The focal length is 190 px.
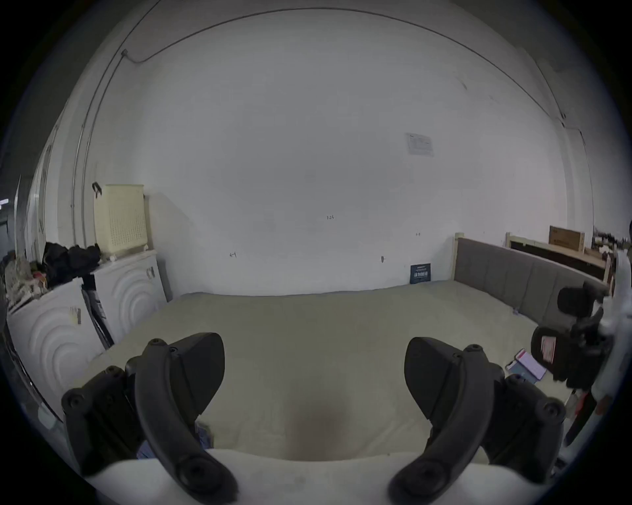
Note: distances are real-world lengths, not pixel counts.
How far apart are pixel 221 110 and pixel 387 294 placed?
1.64 m

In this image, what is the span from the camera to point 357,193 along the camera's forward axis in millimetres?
1096

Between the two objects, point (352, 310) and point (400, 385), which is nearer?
point (400, 385)

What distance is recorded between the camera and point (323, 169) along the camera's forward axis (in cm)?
105.8

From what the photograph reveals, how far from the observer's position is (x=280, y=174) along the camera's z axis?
1.05 m

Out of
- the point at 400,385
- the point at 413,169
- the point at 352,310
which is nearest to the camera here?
the point at 400,385

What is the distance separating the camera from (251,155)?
101.7 centimetres

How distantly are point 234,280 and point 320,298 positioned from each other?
0.59 meters

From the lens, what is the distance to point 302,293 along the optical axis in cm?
119.2

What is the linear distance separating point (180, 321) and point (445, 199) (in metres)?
1.84

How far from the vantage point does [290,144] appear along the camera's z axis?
1015 millimetres

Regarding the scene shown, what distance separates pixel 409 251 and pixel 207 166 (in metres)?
1.48

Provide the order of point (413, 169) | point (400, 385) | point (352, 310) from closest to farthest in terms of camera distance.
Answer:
point (400, 385) → point (352, 310) → point (413, 169)

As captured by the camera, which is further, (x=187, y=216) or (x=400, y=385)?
(x=187, y=216)

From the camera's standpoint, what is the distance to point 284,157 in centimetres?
103.2

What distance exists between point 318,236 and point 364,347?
0.71 metres

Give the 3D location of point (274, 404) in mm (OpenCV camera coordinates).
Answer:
(-113, 405, 384)

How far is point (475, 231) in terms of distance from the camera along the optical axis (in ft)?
3.85

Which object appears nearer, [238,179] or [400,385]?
[400,385]

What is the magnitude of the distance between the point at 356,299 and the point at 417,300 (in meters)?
0.35

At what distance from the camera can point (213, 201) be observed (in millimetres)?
1066

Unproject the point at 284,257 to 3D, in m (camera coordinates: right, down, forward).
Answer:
(-0.202, 0.026, 1.155)

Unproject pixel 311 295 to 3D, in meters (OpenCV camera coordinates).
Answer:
(-0.033, 0.259, 1.120)
